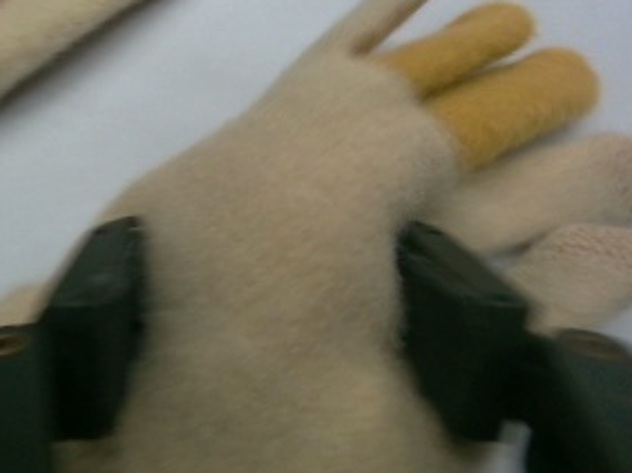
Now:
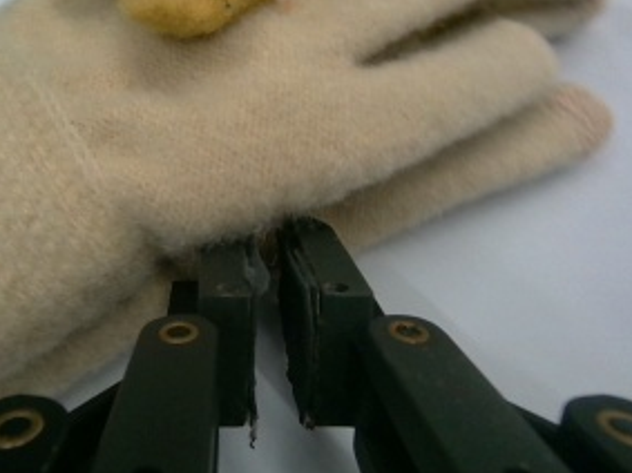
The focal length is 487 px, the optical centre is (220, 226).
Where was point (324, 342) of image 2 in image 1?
moved
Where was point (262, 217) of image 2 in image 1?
moved
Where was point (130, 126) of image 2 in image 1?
moved
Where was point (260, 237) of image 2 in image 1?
moved
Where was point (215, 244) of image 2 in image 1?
moved
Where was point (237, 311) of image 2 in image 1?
moved
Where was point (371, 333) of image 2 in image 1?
on the gripper
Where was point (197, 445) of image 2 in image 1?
on the gripper
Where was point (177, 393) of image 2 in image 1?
on the gripper
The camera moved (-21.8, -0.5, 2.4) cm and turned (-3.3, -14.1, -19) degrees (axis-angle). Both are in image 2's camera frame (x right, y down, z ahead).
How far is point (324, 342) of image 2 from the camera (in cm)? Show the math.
Match in image 1: it moved, so can't triangulate
Depth by eye: about 7.3 cm
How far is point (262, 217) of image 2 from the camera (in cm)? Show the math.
Match in image 1: it moved, so can't triangulate
Depth by eye: about 8.9 cm
